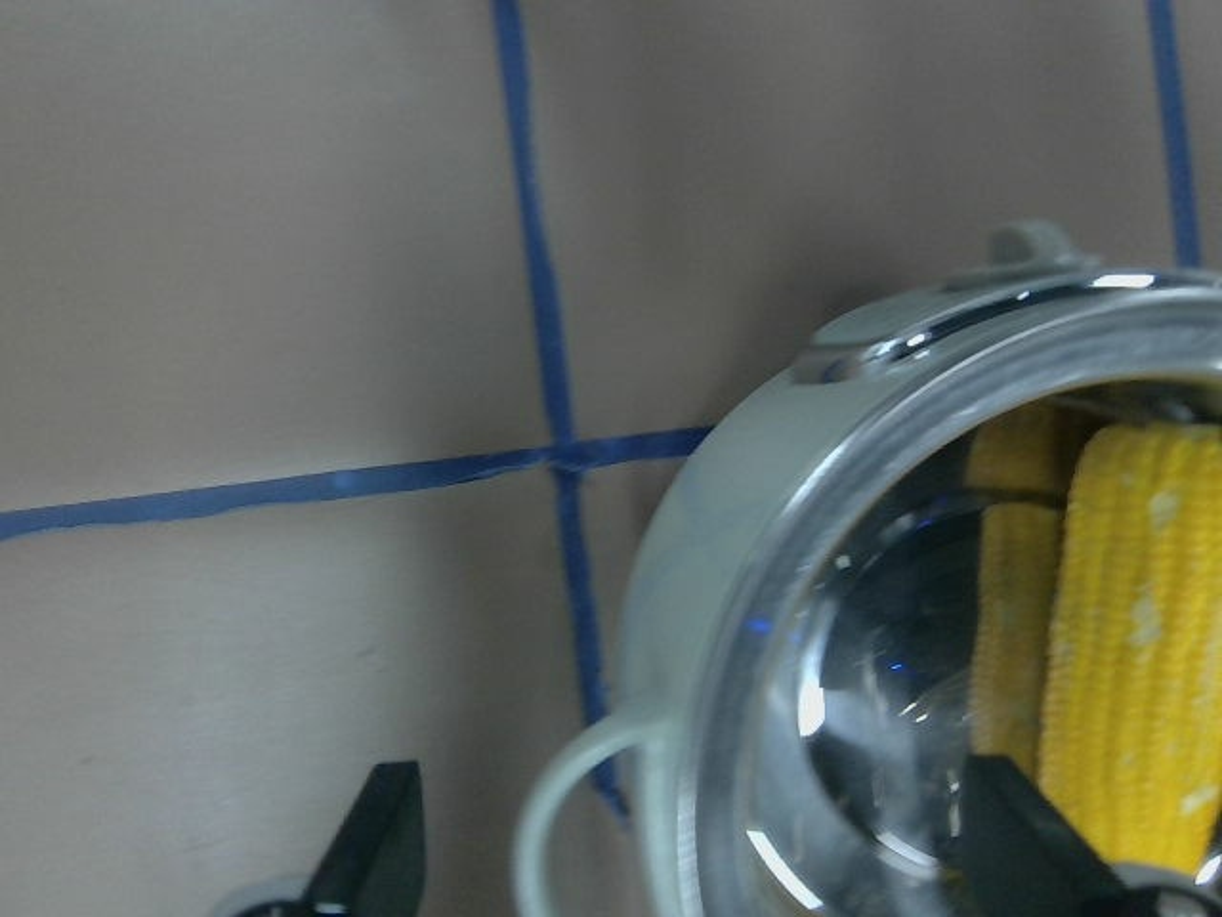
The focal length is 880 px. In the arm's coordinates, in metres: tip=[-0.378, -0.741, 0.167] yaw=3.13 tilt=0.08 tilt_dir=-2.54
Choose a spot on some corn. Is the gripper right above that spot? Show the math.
Corn: pixel (1131, 740)
Going straight down, the gripper lands at: (646, 663)
Error right in the image: about 0.135 m
Error up in the image: about -0.027 m
Image right, in the arm's axes = (cos(yaw), sin(yaw)) = (cos(3.13), sin(3.13)) = (-1.000, 0.012)
Image up, in the arm's axes = (-sin(yaw), cos(yaw)) = (-0.012, -1.000)
Move = error right * image right + error up * image up = 0.135 * (-1.000, 0.012) + (-0.027) * (-0.012, -1.000) = (-0.135, 0.029) m
Target = tip + move = (-0.378, -0.741) + (-0.135, 0.029) = (-0.513, -0.712) m
Length of the move = sqrt((-0.135)^2 + 0.029^2) = 0.138 m
Lined up (within 0.02 m)? 0.138 >= 0.02, so no
